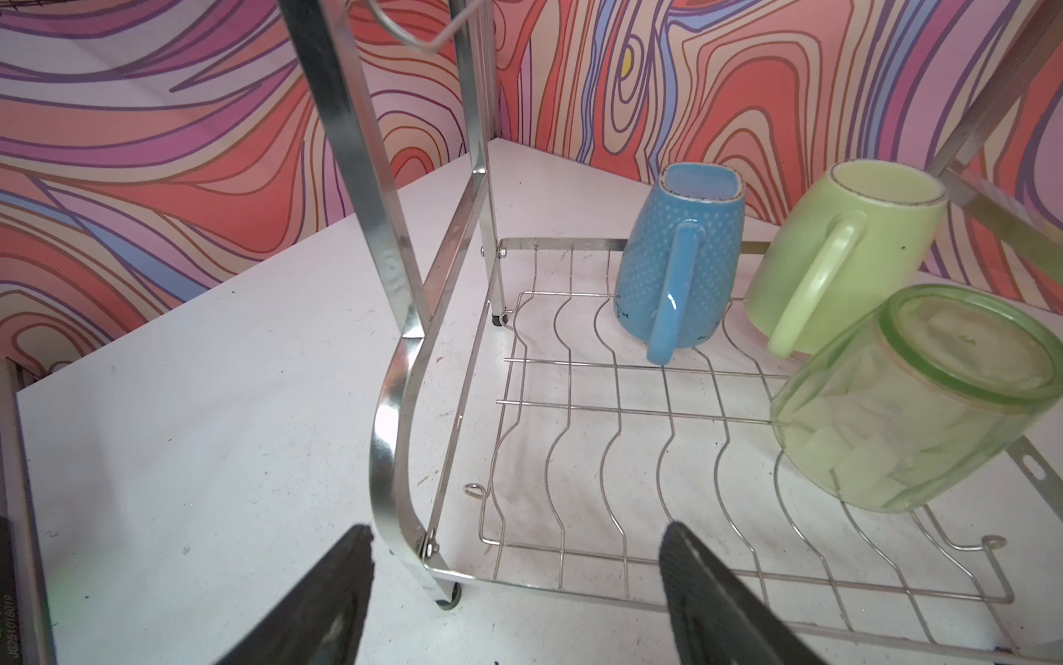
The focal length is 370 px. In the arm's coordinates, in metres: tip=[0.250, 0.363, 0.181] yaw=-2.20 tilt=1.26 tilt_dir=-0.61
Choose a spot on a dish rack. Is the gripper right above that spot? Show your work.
Dish rack: pixel (610, 444)
Where the gripper would land: (526, 647)
Offset right in the picture ≈ 0.070 m
Offset up in the picture ≈ 0.113 m
Picture right, in the arm's axes = (cos(yaw), sin(yaw)) = (cos(-2.20), sin(-2.20)) = (-0.589, -0.808)
Picture up, in the arm's axes = (-sin(yaw), cos(yaw)) = (0.808, -0.589)
Move = offset right · picture right + offset up · picture up = 0.070 · (-0.589, -0.808) + 0.113 · (0.808, -0.589) = (0.050, -0.123) m
New position = tip + move = (0.250, 0.363) + (0.050, -0.123) = (0.300, 0.240) m
Length of the move = √(0.050² + (-0.123)²) = 0.133 m
Lined up (within 0.02 m)? 0.133 ≥ 0.02, so no
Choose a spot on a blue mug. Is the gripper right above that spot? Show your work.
Blue mug: pixel (684, 245)
Where the gripper would land: (526, 647)
Offset right in the picture ≈ 0.105 m
Offset up in the picture ≈ 0.156 m
Picture right, in the arm's axes = (cos(yaw), sin(yaw)) = (cos(-2.20), sin(-2.20)) = (-0.589, -0.808)
Picture up, in the arm's axes = (-sin(yaw), cos(yaw)) = (0.808, -0.589)
Move = offset right · picture right + offset up · picture up = 0.105 · (-0.589, -0.808) + 0.156 · (0.808, -0.589) = (0.064, -0.177) m
New position = tip + move = (0.250, 0.363) + (0.064, -0.177) = (0.314, 0.186) m
Length of the move = √(0.064² + (-0.177)²) = 0.188 m
Lined up (within 0.02 m)? 0.188 ≥ 0.02, so no
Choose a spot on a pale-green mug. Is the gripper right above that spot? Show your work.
Pale-green mug: pixel (854, 239)
Where the gripper would land: (526, 647)
Offset right in the picture ≈ 0.201 m
Offset up in the picture ≈ 0.152 m
Picture right, in the arm's axes = (cos(yaw), sin(yaw)) = (cos(-2.20), sin(-2.20)) = (-0.589, -0.808)
Picture up, in the arm's axes = (-sin(yaw), cos(yaw)) = (0.808, -0.589)
Move = offset right · picture right + offset up · picture up = 0.201 · (-0.589, -0.808) + 0.152 · (0.808, -0.589) = (0.004, -0.252) m
New position = tip + move = (0.250, 0.363) + (0.004, -0.252) = (0.254, 0.111) m
Length of the move = √(0.004² + (-0.252)²) = 0.252 m
Lined up (within 0.02 m)? 0.252 ≥ 0.02, so no
